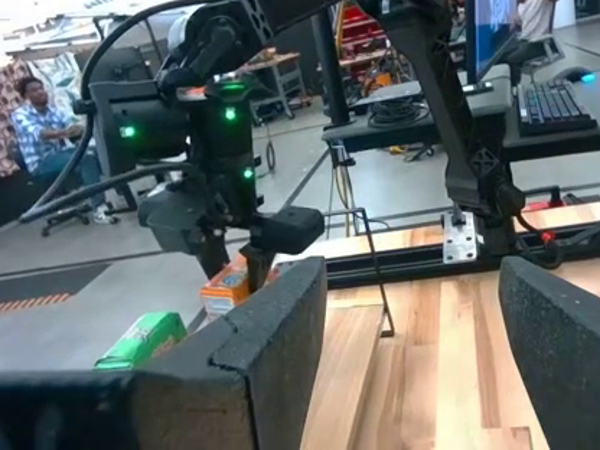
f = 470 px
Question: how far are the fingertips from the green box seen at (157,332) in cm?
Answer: 38.3

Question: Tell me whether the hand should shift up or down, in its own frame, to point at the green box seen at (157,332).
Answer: down

